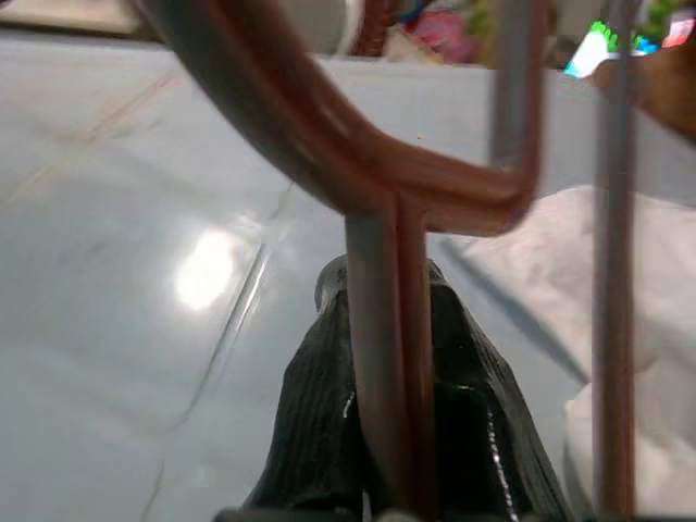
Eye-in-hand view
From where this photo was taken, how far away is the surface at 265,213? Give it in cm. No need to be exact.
Roughly 21 cm from the viewpoint.
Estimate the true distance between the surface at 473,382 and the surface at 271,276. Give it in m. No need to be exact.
That's roughly 0.13 m.
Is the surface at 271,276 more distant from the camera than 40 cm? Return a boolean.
False
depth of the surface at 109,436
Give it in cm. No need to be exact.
12 cm.
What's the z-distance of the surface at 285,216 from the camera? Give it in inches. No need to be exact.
Approximately 8 in.
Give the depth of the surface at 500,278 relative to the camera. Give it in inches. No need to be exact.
Roughly 9 in.
